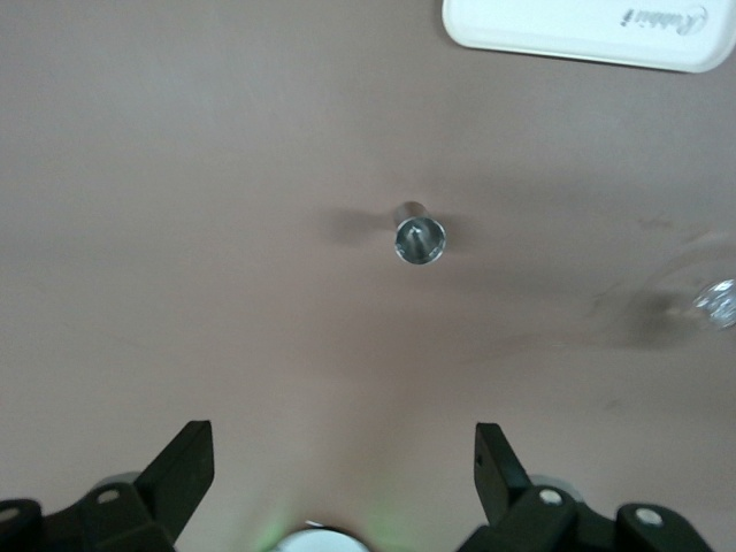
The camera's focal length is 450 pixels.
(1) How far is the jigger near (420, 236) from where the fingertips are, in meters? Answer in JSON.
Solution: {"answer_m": 0.284}
